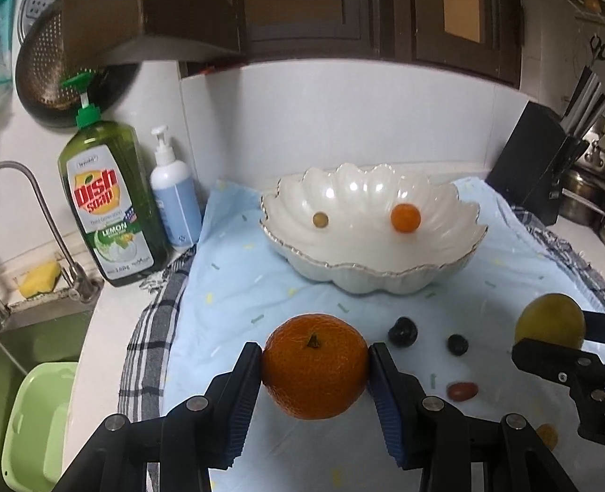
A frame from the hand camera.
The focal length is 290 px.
| camera-to-pixel 344,426 distance (centimeters) | 19.1 |
| deeper object, pixel 479,237 vs pixel 258,74 | pixel 258,74 |
| distance from camera to pixel 169,75 (centimeters) | 33.4 |
| camera range to pixel 346,250 (centimeters) | 37.9 |
| foreground pick, pixel 271,284 vs pixel 388,337 | pixel 388,337 |
